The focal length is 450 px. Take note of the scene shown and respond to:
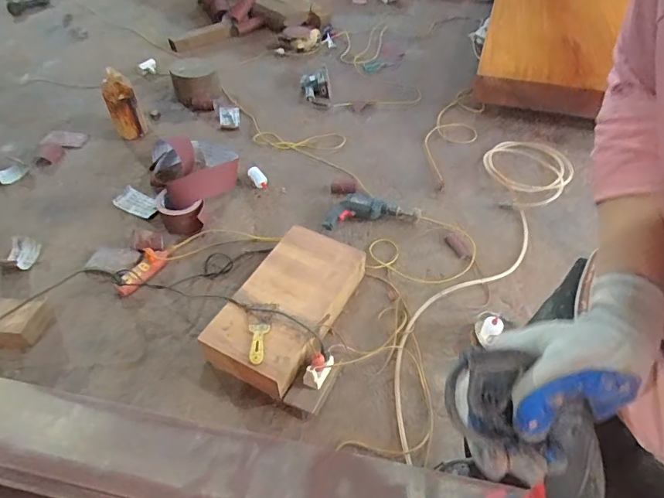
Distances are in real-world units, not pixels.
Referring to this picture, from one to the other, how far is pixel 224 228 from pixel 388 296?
2.251ft

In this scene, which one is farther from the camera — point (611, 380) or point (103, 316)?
point (103, 316)

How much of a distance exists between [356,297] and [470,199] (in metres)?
0.69

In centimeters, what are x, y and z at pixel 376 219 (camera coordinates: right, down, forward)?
(17.5, -11.8, 179.2)

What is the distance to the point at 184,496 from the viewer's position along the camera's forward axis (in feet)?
1.55

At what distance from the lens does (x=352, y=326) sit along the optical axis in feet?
4.81

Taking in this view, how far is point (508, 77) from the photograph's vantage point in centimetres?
216.9

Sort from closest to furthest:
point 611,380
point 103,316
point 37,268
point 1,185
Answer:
point 611,380, point 103,316, point 37,268, point 1,185

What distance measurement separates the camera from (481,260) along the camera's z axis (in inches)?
68.83

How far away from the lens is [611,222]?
333 mm

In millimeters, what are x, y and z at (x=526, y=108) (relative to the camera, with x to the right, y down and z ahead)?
(940, -680, 2182)

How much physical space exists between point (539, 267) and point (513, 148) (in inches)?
28.78

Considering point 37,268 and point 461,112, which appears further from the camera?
point 461,112

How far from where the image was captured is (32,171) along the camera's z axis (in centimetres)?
204.8

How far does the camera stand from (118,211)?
184.5 cm

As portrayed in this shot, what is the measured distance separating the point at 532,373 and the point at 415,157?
183.5 cm

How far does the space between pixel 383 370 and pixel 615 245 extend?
1.11 m

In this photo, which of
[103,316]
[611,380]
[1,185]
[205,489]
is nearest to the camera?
[611,380]

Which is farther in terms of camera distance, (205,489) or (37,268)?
(37,268)

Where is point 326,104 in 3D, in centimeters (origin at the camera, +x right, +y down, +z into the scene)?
(-2.8, -74.9, 233.9)

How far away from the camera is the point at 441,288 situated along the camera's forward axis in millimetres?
1545

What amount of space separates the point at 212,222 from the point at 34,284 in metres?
0.70

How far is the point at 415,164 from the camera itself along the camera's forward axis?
198.6 centimetres
